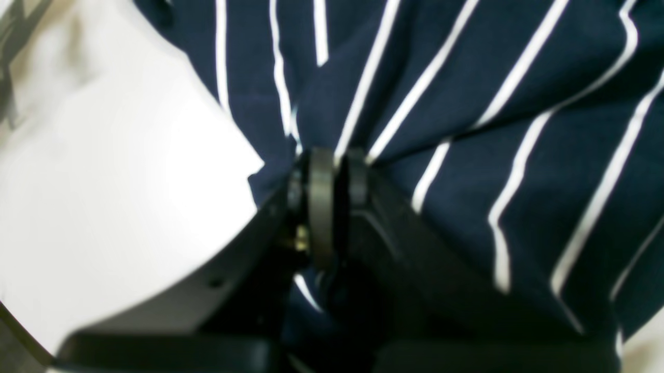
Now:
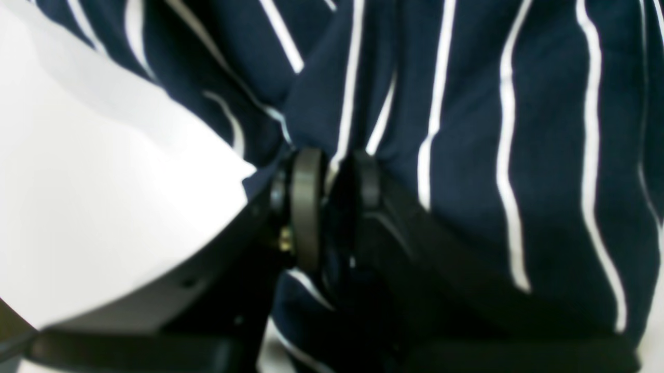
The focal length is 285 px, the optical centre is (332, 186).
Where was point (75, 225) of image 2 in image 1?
hidden
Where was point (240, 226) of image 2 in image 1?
on the gripper
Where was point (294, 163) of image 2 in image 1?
on the gripper
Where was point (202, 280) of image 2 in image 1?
on the gripper
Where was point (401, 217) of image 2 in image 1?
on the gripper
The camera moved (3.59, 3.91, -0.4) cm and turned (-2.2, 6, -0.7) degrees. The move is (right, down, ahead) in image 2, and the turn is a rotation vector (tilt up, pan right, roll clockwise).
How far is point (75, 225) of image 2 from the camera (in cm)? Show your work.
In image 1: hidden, so can't triangulate
Estimated depth: about 15.3 cm
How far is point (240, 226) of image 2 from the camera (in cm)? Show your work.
In image 1: it moves with the camera, so can't triangulate
Estimated depth: about 7.7 cm
